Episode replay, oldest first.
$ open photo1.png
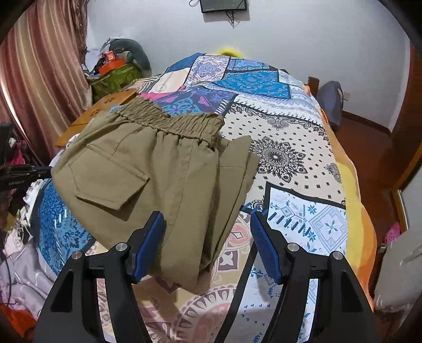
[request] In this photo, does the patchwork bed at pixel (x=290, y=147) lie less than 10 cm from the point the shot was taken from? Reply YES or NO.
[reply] NO.
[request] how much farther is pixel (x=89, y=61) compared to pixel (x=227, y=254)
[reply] 106.0 cm.
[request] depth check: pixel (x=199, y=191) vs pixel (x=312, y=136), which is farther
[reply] Pixel (x=312, y=136).
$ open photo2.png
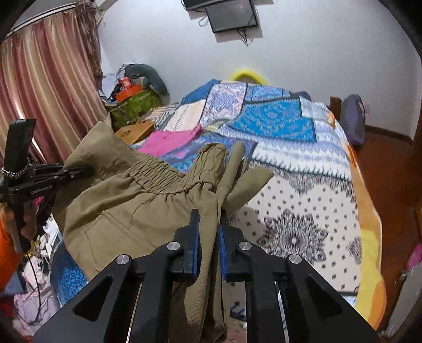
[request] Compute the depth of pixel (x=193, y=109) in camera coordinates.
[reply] 68.2 cm.
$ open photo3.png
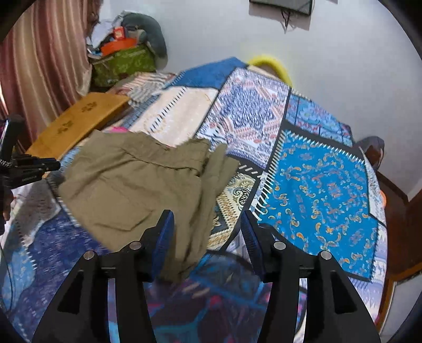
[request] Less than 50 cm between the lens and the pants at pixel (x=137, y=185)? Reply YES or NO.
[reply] YES.
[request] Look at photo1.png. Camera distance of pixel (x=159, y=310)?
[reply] 8.9 cm.
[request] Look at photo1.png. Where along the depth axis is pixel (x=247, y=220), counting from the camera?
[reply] 14.9 cm.
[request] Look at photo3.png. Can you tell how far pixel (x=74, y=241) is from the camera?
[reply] 15.9 cm.
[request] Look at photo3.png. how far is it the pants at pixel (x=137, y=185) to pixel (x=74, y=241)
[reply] 13.2 cm.
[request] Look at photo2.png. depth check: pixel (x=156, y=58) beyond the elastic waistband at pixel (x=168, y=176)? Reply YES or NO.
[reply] YES.
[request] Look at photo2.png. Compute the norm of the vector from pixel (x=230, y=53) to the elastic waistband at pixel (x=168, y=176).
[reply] 145.9 cm.
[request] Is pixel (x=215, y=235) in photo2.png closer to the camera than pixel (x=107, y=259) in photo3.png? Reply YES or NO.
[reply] NO.
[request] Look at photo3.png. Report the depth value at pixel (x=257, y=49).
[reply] 85.4 cm.
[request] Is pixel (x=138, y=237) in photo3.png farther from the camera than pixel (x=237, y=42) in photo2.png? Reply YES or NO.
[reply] NO.
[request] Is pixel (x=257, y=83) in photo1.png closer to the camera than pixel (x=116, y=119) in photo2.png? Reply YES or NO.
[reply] YES.
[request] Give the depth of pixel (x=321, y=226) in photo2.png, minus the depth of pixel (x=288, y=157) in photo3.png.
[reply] -9.5 cm.
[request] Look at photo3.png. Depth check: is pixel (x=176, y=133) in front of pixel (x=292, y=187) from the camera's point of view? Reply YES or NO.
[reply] NO.
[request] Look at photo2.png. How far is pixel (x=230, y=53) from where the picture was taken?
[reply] 114.4 cm.
